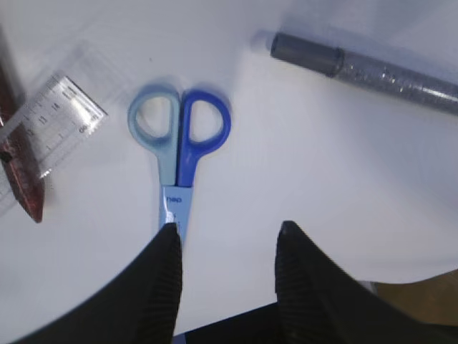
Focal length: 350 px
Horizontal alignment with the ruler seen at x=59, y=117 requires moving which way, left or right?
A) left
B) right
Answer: A
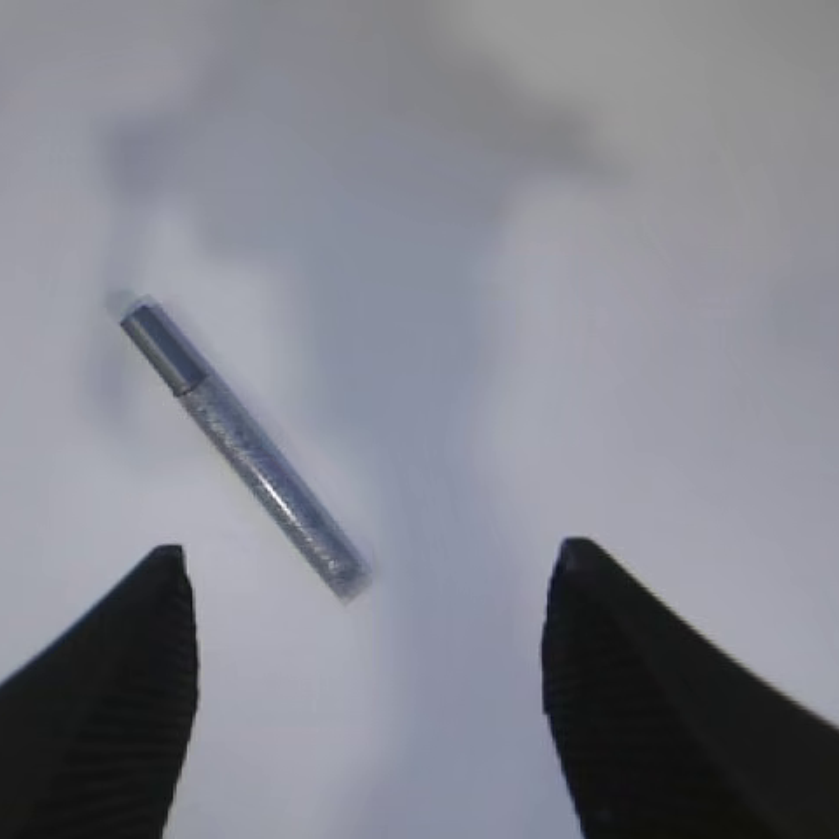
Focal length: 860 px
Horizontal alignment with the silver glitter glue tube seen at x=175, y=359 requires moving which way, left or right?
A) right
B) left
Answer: B
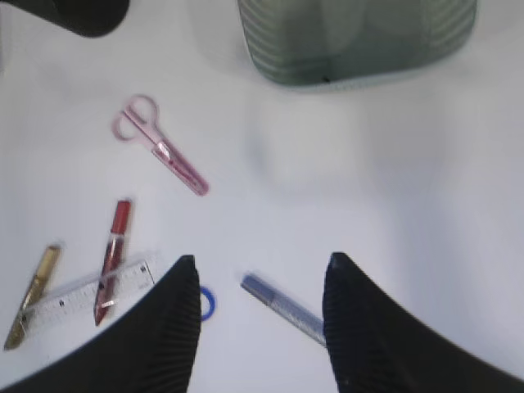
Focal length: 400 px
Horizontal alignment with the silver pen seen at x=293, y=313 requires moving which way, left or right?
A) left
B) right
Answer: B
